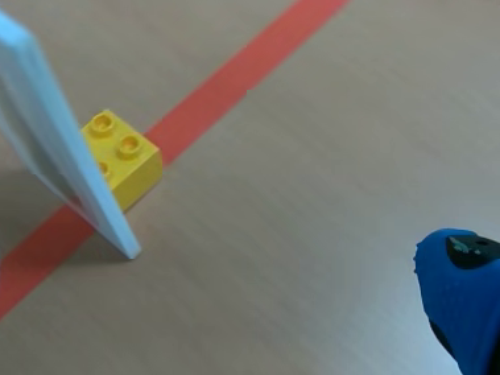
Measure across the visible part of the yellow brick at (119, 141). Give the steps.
Physical size ≈ 3.8 cm
Edge pixels: (103, 112), (146, 191)
Apparent size = √((146 − 103)² + (191 − 112)²) = 90 px
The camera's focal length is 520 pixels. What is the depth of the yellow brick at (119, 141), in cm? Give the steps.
Depth = focal length × physical size / apparent size = 520 × 3.8 / 90 = 22.0 cm
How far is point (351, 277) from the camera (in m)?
0.208
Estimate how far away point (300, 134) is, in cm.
23.4
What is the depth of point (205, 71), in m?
0.250
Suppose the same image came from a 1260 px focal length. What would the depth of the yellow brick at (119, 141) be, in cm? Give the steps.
Depth = focal length × physical size / apparent size = 1260 × 3.8 / 90 = 53.2 cm
